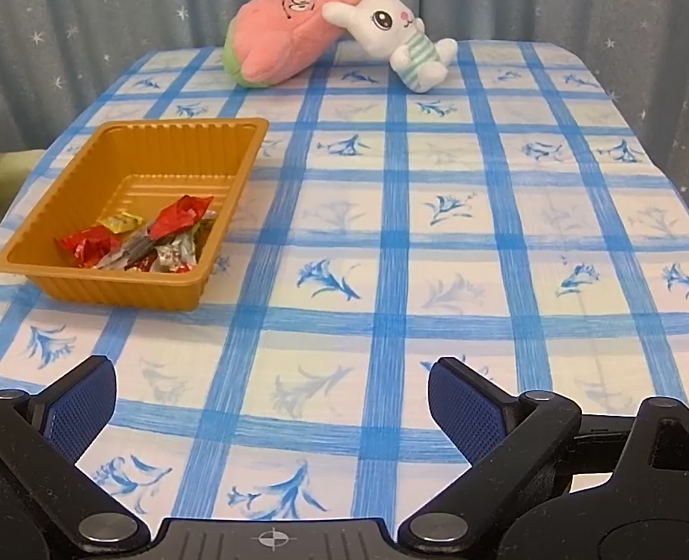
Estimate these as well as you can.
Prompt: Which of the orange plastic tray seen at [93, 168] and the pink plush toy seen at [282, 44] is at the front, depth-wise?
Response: the orange plastic tray

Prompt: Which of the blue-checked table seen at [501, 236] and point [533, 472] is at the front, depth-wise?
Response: point [533, 472]

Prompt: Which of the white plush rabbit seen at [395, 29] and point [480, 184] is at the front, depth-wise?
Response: point [480, 184]

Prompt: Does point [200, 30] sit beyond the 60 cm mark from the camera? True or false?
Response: true

